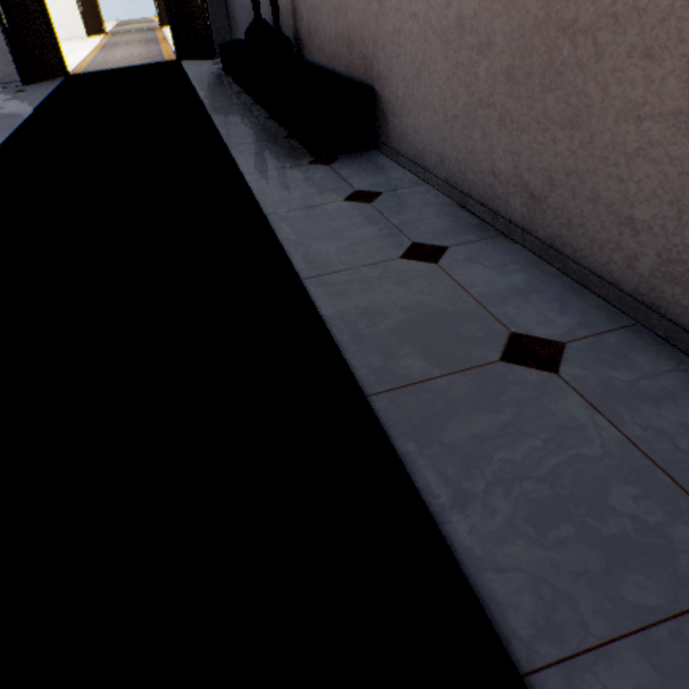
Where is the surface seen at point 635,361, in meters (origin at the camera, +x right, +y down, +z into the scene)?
(0.84, 0.05, 1.54)

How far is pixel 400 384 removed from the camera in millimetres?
1509

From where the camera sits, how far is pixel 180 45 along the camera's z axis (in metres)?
8.56

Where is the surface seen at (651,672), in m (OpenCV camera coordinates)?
(0.51, 0.55, 0.90)

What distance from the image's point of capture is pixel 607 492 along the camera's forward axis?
1.18 m

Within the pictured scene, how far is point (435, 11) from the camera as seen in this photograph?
2.36m

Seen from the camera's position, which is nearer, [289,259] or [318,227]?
[289,259]

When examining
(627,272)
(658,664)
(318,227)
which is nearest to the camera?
(658,664)

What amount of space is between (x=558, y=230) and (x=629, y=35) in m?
0.66

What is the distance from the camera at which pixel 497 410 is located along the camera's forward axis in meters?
1.41

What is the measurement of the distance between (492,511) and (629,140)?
118 centimetres

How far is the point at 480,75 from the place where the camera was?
7.11ft

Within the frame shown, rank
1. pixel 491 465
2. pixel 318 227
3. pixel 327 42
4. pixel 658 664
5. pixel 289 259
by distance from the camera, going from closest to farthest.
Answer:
pixel 658 664
pixel 491 465
pixel 289 259
pixel 318 227
pixel 327 42

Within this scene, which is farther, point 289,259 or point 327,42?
point 327,42

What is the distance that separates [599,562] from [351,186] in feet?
7.63

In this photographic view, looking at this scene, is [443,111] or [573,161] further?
[443,111]

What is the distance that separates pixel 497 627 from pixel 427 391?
25.5 inches

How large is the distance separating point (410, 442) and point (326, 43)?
3.71m

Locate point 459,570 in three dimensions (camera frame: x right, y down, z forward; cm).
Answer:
(23, 45, 104)

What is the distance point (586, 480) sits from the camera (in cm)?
121

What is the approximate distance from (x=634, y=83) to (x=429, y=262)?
0.88m

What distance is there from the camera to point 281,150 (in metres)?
3.62

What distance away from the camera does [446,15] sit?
229cm
